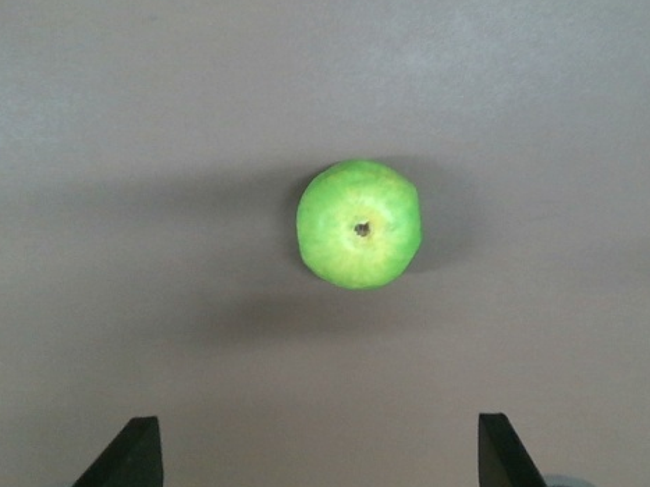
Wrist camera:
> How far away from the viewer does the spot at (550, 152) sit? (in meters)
0.342 m
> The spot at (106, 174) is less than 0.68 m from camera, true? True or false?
True
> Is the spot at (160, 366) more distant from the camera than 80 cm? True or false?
False
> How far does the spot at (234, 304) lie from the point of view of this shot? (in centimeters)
38.8 cm
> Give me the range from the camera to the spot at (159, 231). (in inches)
15.0 in
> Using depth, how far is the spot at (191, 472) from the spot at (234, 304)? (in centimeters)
14.5 cm
